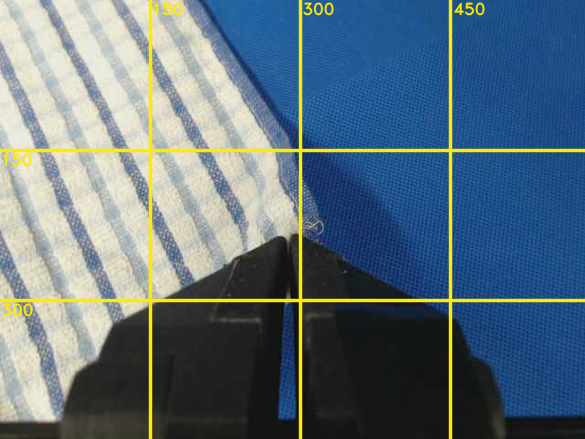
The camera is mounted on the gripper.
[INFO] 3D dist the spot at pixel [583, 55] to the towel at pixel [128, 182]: 18 centimetres
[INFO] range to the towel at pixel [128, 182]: 20 centimetres
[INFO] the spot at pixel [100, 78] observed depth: 22 centimetres
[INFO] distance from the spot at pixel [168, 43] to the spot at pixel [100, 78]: 3 centimetres
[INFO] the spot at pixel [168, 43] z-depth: 22 centimetres
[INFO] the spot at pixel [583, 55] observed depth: 23 centimetres
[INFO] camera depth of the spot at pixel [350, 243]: 20 centimetres
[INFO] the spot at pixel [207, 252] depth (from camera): 20 centimetres
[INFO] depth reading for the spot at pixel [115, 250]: 20 centimetres
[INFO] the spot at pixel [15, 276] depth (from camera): 20 centimetres
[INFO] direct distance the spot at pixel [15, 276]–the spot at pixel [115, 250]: 3 centimetres
